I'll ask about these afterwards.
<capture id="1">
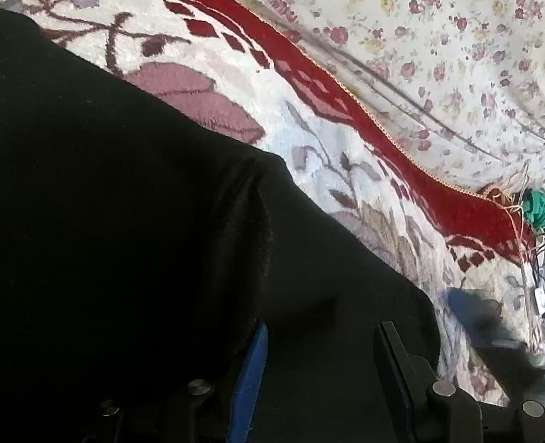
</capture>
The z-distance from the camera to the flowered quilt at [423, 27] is 34 cm.
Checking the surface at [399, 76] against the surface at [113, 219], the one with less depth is the surface at [113, 219].
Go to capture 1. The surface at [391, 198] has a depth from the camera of 31 cm.
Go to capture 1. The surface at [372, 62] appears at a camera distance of 36 cm.
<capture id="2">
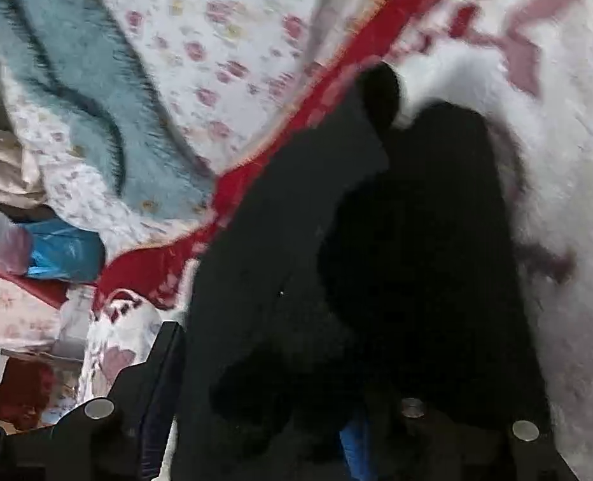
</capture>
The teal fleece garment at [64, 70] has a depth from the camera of 49 cm.
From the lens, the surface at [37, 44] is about 45 cm away.
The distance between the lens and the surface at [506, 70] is 13 cm.
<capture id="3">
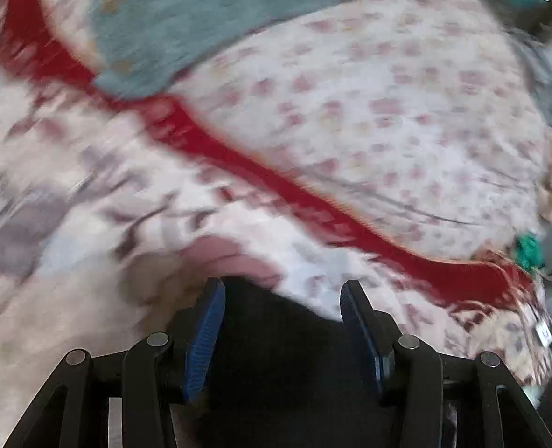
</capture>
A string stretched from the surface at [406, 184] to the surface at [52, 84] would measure 57 cm.
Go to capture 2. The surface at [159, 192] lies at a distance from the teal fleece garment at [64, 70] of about 26 cm.
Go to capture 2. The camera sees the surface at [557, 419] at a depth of 8 cm.
